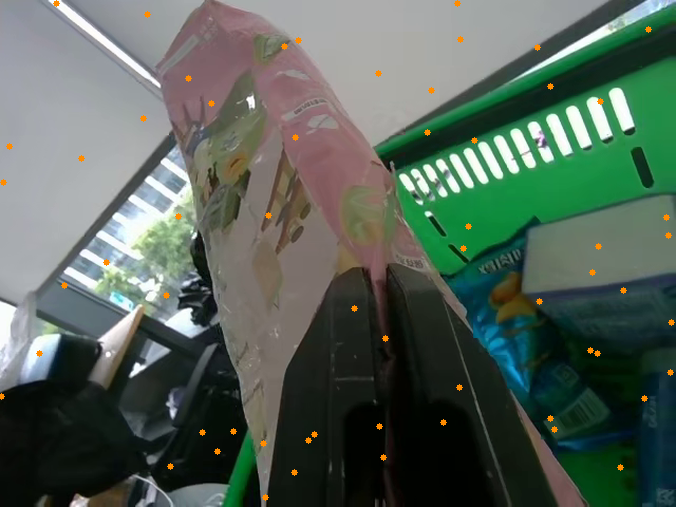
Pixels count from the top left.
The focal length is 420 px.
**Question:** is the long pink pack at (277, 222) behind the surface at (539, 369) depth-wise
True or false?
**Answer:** False

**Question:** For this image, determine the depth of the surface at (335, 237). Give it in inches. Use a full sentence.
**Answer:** From the viewpoint of this photo, the surface at (335, 237) is 4.3 inches away.

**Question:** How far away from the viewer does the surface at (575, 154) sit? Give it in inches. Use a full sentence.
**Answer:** Looking through the camera, the surface at (575, 154) is about 10.0 inches away.

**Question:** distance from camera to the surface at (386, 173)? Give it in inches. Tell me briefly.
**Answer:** The surface at (386, 173) is at a depth of 5.0 inches.

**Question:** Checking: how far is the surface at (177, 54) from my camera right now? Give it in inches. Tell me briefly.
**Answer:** The scene depth at the surface at (177, 54) is 8.0 inches.

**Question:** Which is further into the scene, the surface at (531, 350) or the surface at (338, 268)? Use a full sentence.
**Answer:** Ranking the surface at (531, 350) and the surface at (338, 268) by depth, the farther comes out as the surface at (531, 350).

